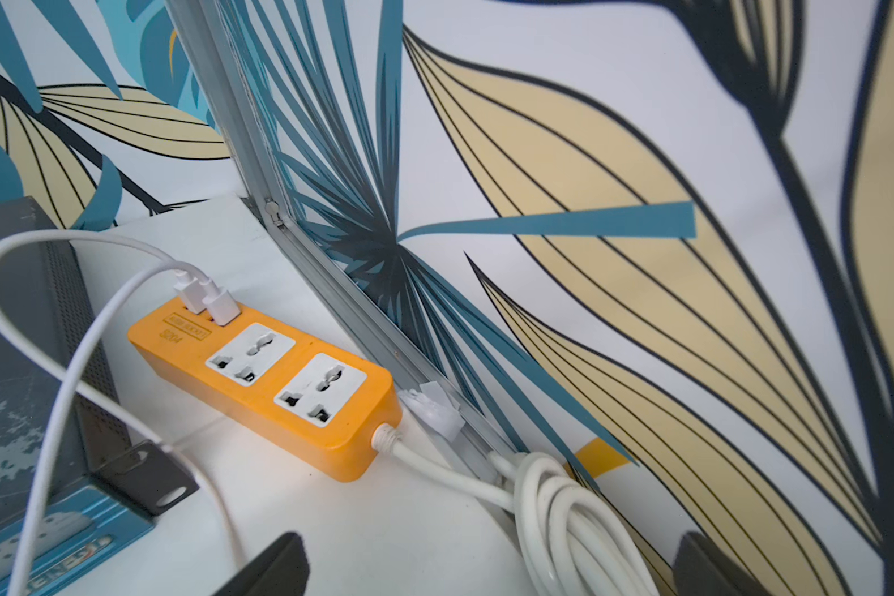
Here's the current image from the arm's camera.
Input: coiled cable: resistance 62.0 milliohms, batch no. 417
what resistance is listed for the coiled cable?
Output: 62.0 milliohms
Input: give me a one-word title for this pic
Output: power
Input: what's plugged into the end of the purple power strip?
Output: it's orange, not purple; two white plugs
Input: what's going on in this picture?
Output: an orange power strip with two white plugs in it sits on a white surface next to some dark equipment, with a coiled white cable and leafy patterned walls behind.
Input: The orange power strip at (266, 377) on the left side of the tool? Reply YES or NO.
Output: YES.
